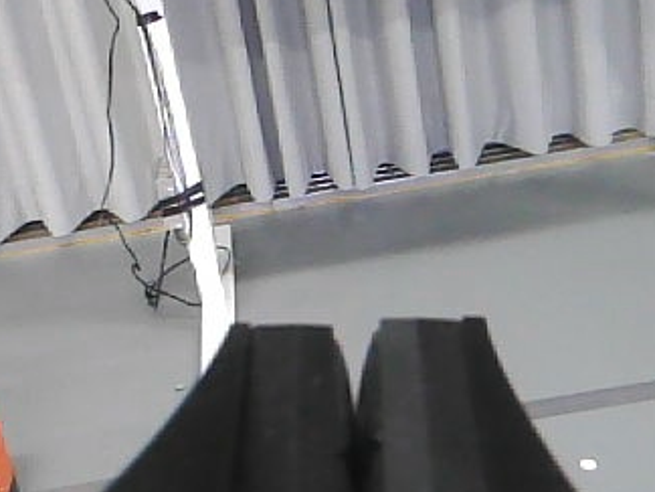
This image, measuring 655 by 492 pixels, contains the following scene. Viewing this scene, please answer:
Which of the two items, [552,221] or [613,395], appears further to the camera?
[552,221]

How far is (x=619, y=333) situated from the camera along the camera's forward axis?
1.679 meters

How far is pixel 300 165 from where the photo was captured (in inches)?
85.89

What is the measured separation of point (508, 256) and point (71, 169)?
0.958 m

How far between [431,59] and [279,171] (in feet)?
1.362

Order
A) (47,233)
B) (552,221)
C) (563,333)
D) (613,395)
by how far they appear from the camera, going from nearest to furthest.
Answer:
(613,395), (563,333), (552,221), (47,233)

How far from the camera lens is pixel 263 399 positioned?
4.30 inches

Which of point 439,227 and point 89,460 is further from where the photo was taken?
point 439,227

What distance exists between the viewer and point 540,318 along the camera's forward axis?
1747 millimetres

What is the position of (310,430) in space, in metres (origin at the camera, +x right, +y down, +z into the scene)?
(-0.002, 0.019, 0.104)

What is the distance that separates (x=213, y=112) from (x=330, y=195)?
1.048ft

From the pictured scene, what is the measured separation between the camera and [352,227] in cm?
212.7

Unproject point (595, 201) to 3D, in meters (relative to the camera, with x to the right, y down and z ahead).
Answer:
(0.560, -0.092, 2.070)

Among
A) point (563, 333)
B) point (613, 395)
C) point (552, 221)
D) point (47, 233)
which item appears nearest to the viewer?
point (613, 395)

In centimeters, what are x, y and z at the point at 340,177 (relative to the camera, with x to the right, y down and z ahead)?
(3.0, -15.1, 219.6)

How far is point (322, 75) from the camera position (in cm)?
208.1

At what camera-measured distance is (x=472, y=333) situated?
124 mm

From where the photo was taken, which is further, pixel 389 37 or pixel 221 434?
pixel 389 37

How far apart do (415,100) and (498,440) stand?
2.075m

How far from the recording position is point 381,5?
2042 millimetres

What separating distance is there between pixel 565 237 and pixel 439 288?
0.292 meters

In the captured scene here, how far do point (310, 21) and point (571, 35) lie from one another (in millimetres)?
576

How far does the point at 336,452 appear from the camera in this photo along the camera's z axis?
0.334 feet
